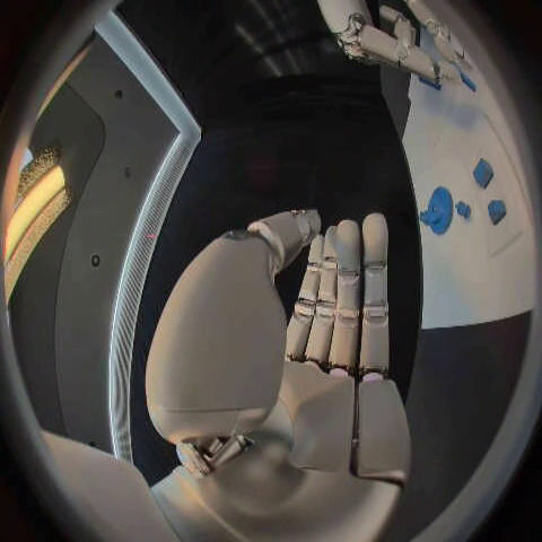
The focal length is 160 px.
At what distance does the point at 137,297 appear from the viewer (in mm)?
1078

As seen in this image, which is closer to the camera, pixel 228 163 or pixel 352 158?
pixel 352 158

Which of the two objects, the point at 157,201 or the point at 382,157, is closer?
the point at 382,157

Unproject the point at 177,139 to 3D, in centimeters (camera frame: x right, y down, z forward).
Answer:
(-102.8, -114.4, 126.0)

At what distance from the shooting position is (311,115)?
82.1 cm

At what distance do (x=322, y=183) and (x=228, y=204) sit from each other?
56.9 cm

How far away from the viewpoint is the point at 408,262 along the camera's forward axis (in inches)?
18.03

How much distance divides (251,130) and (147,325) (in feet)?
5.180

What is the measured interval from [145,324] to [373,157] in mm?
1951

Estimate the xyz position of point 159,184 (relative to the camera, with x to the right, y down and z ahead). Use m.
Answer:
(-1.113, -0.679, 1.196)

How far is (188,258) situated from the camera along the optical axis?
3.204 feet

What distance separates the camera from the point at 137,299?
3.539 feet

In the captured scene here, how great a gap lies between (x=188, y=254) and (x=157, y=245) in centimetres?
53.5

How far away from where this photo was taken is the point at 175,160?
1271 mm

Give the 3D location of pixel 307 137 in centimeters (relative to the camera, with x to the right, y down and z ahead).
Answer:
(22.1, -65.2, 79.4)

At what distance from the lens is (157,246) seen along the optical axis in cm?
119.8

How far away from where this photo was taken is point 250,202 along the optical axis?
85.2 centimetres

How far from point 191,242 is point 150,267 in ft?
2.030

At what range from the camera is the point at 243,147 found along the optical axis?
3.240ft

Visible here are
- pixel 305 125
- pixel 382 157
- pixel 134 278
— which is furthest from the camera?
pixel 134 278

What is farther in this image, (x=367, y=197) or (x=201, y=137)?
(x=201, y=137)

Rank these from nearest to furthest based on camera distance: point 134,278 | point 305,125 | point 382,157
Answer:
point 382,157, point 305,125, point 134,278

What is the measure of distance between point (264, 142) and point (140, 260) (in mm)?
1335
